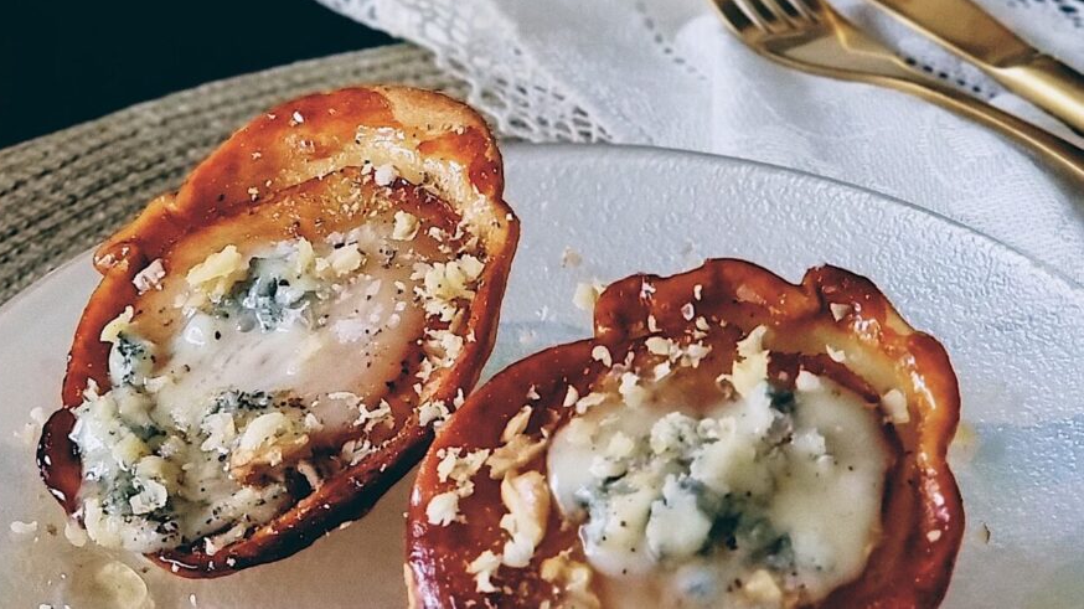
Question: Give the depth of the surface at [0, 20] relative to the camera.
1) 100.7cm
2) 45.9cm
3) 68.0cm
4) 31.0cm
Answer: 3

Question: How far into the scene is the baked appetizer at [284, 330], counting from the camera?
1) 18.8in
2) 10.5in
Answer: 1

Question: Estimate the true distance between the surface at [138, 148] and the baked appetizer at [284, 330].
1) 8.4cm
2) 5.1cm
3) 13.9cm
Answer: 3

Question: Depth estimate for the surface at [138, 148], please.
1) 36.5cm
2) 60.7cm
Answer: 2

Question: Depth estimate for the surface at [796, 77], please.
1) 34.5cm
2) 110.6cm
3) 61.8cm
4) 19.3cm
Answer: 3

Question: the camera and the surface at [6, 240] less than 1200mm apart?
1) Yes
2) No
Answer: 1

